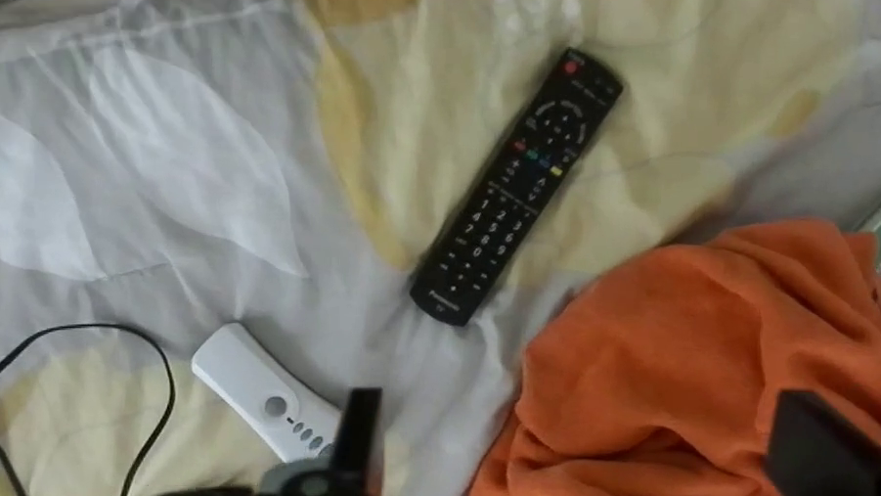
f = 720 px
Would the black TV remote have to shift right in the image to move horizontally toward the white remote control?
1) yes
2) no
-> 2)
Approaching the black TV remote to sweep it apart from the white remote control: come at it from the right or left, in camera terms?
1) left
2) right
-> 1)
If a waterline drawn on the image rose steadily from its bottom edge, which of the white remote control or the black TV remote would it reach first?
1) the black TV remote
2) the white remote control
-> 2)
